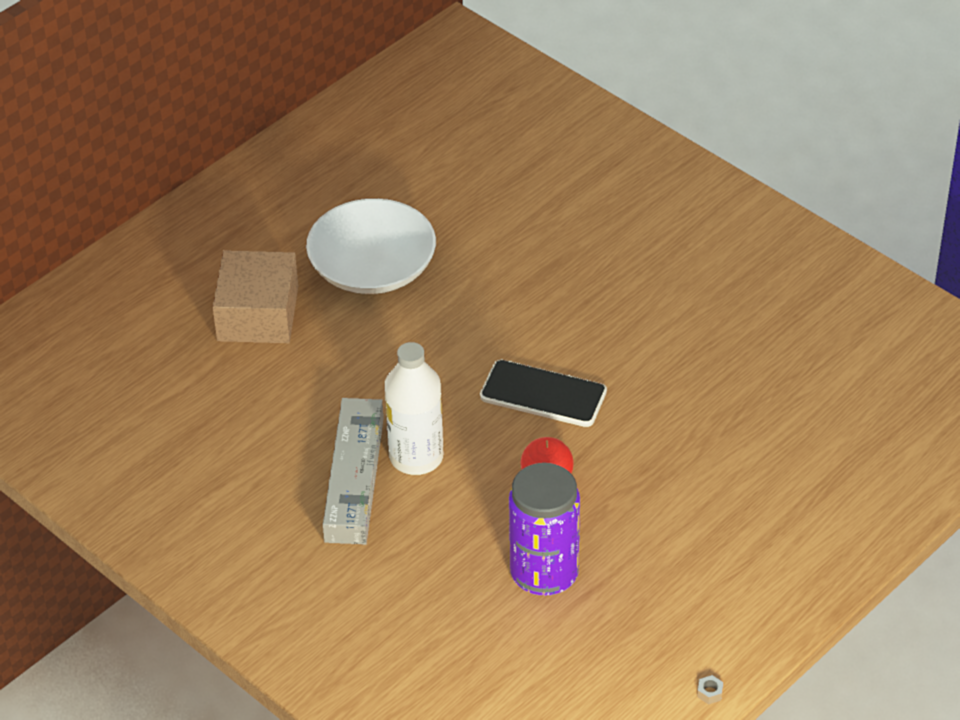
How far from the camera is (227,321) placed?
10.332 feet

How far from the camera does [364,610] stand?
2.882 metres

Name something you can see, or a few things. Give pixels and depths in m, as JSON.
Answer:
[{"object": "box", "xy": [353, 471], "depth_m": 2.981}]

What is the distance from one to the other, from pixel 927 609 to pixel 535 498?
1.118 m

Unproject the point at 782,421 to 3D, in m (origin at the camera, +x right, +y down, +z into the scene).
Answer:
(0.361, 0.073, 3.067)

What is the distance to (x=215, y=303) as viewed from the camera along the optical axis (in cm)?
313.7

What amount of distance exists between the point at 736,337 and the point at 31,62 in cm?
91.6

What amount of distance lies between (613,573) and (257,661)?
0.414m

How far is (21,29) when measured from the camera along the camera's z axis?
300.5 centimetres

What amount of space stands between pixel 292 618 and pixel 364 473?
7.98 inches

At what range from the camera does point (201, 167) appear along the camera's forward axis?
3.389m

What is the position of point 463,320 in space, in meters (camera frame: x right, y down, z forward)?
(-0.021, -0.049, 3.194)

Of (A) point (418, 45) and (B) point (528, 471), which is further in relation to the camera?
(A) point (418, 45)

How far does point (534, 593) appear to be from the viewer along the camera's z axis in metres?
2.886

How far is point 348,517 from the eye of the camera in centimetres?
293.3

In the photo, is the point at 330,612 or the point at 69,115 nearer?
the point at 330,612

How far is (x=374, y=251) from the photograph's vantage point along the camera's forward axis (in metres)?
3.276

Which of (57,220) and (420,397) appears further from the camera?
(57,220)
